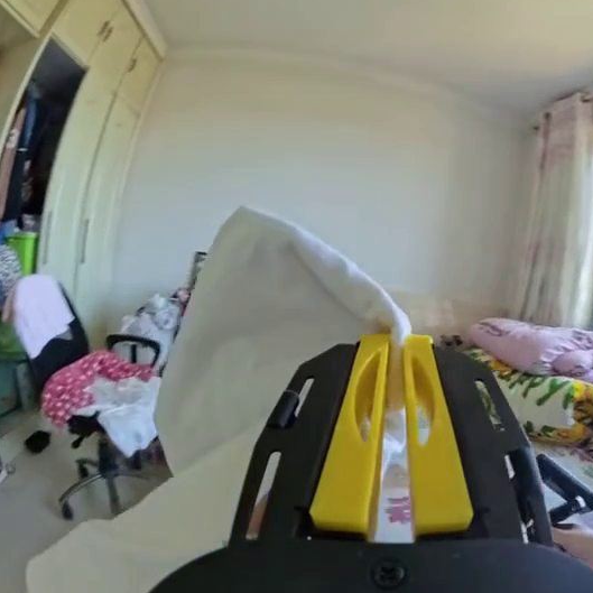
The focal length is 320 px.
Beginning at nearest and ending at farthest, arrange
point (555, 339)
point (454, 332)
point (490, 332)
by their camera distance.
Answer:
1. point (555, 339)
2. point (490, 332)
3. point (454, 332)

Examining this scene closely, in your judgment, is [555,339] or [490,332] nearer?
[555,339]

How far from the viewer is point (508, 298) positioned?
2.43m

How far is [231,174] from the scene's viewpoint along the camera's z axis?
264.5 centimetres

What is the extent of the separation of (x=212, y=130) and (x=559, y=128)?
303.3 cm

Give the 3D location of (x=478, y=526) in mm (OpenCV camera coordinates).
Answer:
(35, 48, 47)

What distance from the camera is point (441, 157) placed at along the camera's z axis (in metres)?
2.54

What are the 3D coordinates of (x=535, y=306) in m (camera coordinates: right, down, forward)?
(1.871, 0.045, 2.014)

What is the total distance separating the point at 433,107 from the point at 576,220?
5.581 feet

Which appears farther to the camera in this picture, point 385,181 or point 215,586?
point 385,181

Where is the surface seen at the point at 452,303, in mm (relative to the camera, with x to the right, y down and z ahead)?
(1342, 43, 2517)

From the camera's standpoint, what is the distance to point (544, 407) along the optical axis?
3.867 ft

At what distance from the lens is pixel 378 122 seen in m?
2.56

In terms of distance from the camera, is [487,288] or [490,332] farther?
[487,288]

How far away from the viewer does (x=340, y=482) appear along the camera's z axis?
6.6 centimetres

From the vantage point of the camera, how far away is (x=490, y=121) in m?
2.50

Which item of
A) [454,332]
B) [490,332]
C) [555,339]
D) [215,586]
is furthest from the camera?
[454,332]

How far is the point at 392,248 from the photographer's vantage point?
2.58m

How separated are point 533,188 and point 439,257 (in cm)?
111.3

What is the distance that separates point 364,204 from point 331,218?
30.7cm

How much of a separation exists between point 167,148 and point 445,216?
2565 millimetres

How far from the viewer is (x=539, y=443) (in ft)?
3.86

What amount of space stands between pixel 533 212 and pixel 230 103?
2871 mm
